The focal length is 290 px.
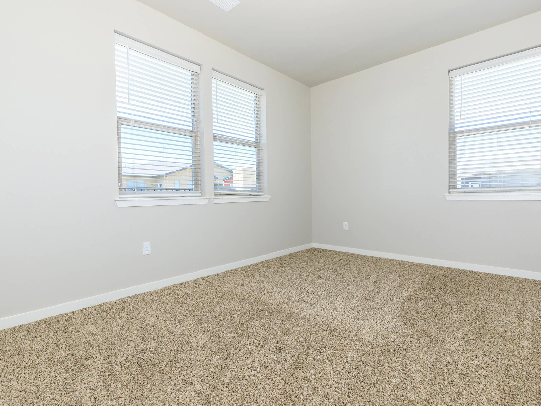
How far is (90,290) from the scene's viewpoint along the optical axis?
7.07ft

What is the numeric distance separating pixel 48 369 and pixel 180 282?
4.45 ft

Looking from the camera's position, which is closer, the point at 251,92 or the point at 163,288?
the point at 163,288

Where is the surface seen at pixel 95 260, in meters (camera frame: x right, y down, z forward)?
(-1.33, 0.43, 2.17)

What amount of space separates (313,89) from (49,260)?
3776mm

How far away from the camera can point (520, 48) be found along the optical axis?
2.67 metres

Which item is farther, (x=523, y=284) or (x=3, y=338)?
(x=523, y=284)

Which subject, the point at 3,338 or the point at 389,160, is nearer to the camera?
the point at 3,338

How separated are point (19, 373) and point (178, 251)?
1.43 meters

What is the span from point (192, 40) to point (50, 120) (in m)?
1.51

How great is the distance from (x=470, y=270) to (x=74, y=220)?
12.1ft

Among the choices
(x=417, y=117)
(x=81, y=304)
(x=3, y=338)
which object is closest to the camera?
(x=3, y=338)

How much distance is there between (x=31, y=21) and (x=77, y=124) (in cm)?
67

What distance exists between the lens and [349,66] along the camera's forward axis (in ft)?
11.8

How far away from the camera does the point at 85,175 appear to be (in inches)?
83.6

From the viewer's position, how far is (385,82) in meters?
3.54

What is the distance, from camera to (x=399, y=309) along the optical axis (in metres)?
2.00

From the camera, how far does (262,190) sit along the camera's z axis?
3641 mm

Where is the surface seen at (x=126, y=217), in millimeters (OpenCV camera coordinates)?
(-1179, 122, 2346)

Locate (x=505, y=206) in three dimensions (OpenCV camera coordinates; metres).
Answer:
(2.31, 0.04, 2.80)

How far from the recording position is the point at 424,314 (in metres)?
1.91

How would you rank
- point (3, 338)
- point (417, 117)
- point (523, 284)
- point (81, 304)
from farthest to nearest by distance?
point (417, 117) → point (523, 284) → point (81, 304) → point (3, 338)

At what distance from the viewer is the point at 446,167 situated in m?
3.13
